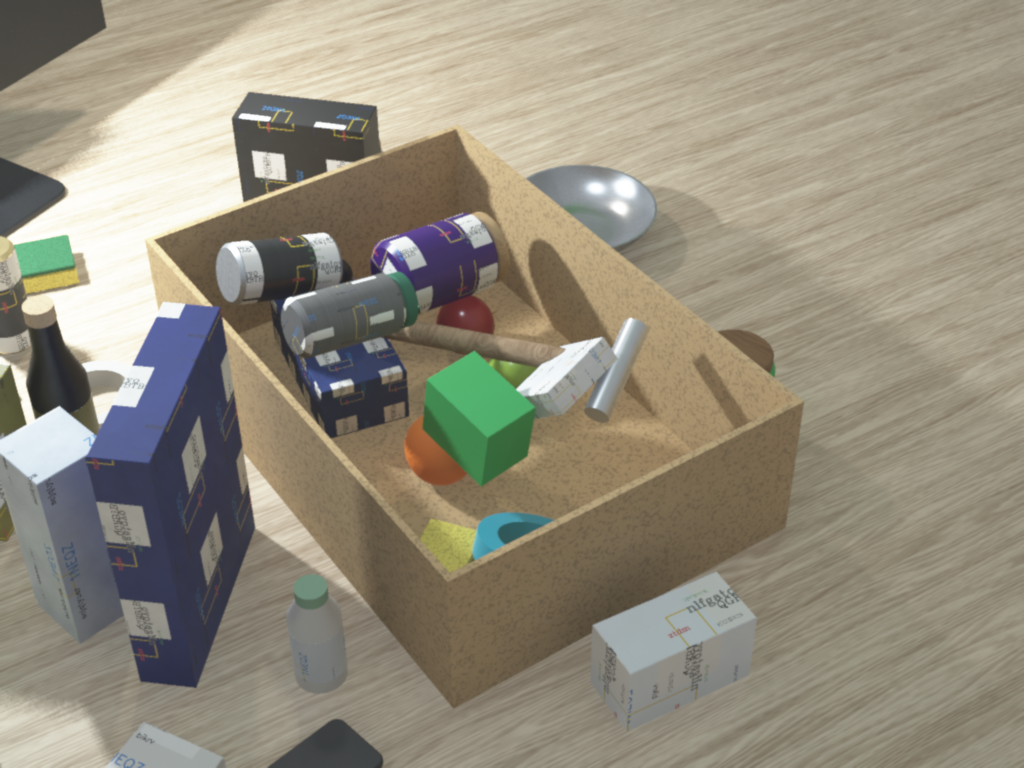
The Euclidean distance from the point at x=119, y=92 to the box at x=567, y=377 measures 1.0 m.
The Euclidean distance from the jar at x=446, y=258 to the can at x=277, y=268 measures 0.2 m.
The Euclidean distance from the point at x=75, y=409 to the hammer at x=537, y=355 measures 0.5 m.
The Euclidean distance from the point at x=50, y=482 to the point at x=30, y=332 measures 0.2 m.
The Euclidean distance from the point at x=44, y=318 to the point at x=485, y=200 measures 0.6 m.
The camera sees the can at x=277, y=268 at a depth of 1.7 m.
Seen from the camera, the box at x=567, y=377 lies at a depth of 1.6 m.
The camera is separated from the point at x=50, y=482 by 1.4 m.
